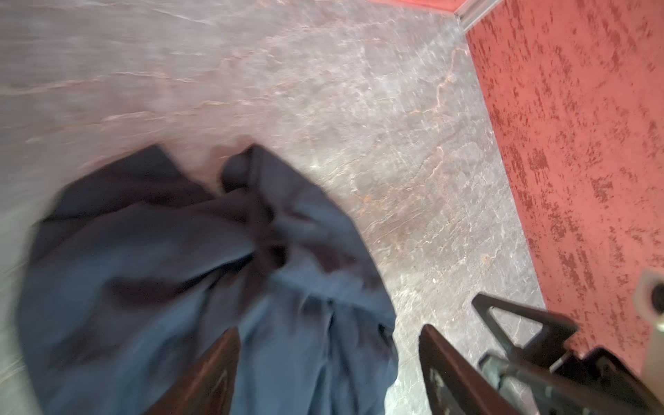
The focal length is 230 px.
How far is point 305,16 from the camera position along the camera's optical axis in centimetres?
33.2

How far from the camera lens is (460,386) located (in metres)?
0.066

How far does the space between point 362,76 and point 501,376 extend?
1.186ft

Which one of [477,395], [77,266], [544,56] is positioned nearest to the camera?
[477,395]

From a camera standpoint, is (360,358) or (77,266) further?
(360,358)

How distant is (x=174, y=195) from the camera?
8.57 inches

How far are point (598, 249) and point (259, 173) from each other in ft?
2.050

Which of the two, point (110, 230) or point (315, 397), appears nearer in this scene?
point (110, 230)

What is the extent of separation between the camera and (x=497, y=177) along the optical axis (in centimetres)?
46.7

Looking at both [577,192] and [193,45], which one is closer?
[193,45]

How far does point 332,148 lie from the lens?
1.037ft

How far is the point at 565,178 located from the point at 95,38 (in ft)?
2.413

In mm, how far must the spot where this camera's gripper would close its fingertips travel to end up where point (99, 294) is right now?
166

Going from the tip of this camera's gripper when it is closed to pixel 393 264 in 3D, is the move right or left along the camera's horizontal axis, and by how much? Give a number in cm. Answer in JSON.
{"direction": "right", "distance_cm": 9.0}

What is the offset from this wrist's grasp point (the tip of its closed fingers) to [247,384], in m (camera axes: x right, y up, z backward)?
(-0.056, -0.065, -0.067)

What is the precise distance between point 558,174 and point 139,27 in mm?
702

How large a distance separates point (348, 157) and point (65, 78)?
291 mm

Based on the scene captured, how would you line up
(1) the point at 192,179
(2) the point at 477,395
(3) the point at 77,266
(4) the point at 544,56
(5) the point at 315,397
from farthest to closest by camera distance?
1. (4) the point at 544,56
2. (1) the point at 192,179
3. (5) the point at 315,397
4. (3) the point at 77,266
5. (2) the point at 477,395

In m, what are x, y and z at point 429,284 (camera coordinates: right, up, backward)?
(0.150, -0.111, -0.350)

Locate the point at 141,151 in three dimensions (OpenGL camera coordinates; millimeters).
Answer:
(-176, 48, -218)

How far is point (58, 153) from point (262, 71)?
209mm

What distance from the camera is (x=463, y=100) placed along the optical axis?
45.9 cm

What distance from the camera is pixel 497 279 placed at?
1.369 feet

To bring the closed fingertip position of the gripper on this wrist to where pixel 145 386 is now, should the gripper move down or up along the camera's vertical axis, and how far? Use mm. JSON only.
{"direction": "down", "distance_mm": 60}

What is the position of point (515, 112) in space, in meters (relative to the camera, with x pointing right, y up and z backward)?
(0.404, 0.189, -0.507)

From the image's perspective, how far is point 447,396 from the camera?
77 millimetres

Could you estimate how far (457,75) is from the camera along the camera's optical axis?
0.463m
